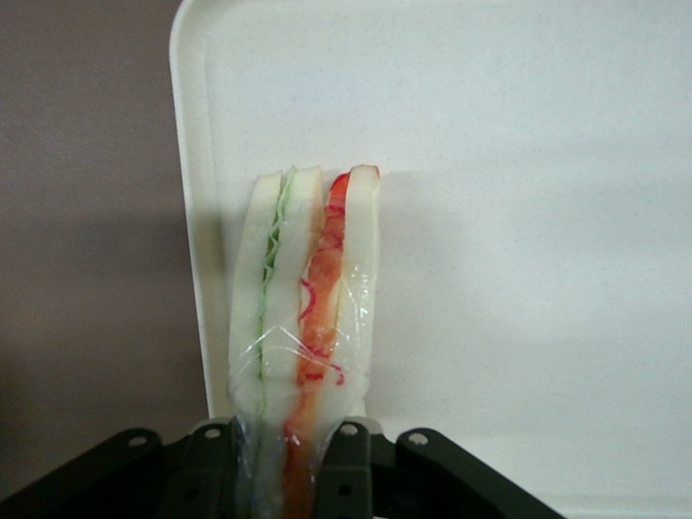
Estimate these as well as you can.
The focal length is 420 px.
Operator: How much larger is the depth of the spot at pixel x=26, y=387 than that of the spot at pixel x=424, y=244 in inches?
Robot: ~1.2 inches
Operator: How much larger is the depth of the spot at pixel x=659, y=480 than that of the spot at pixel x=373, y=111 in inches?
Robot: ~1.2 inches
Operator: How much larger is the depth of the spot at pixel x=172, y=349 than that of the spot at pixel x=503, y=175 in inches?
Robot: ~1.2 inches
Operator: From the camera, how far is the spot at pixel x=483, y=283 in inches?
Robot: ~7.7 inches
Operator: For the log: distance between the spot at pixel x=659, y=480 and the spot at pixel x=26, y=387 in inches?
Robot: ~13.1 inches
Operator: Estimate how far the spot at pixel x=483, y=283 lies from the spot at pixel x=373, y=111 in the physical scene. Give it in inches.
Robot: ~3.6 inches
